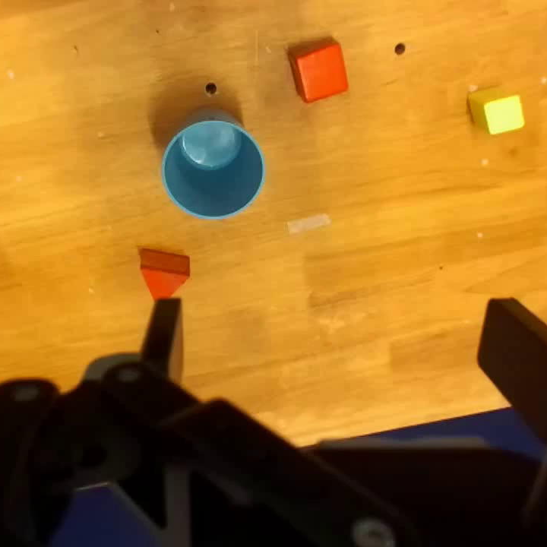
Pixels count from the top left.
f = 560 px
Question: Swiping on a touchscreen showing this image from the blue cup straight over to the red block at pixel 320,82, would the swipe go left or right?
Answer: right

Question: Panning a tight window horizontally from the red block at pixel 320,82 toward the yellow block at pixel 496,107: is that a pan to the right or left?
Answer: right

Question: If this image were projected onto a thin screen and watched from behind the screen, would the yellow block at pixel 496,107 appear to the right or left of the blue cup?
Answer: left

Question: Would you advise leaving a smaller empty area for the red block at pixel 320,82 than for the blue cup on a desk?
Answer: yes

Question: Is the blue cup less likely than the yellow block at pixel 496,107 to fit entirely within the robot hand?
Answer: yes

